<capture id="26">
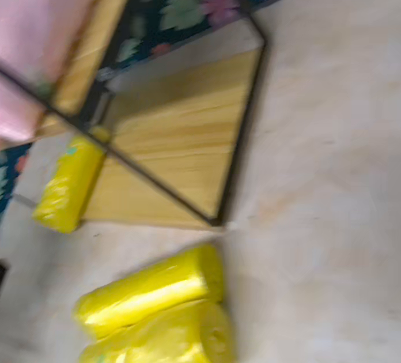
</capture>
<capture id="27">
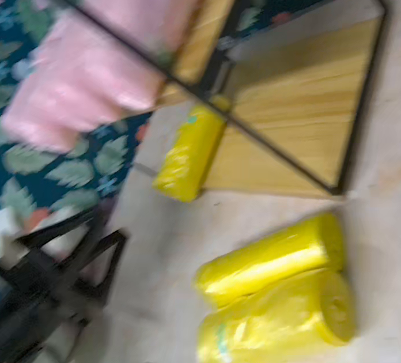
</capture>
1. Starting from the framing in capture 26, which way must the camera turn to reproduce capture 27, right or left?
left
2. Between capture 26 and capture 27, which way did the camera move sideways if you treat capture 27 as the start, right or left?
right
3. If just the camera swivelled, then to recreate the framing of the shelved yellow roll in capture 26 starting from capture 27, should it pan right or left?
right
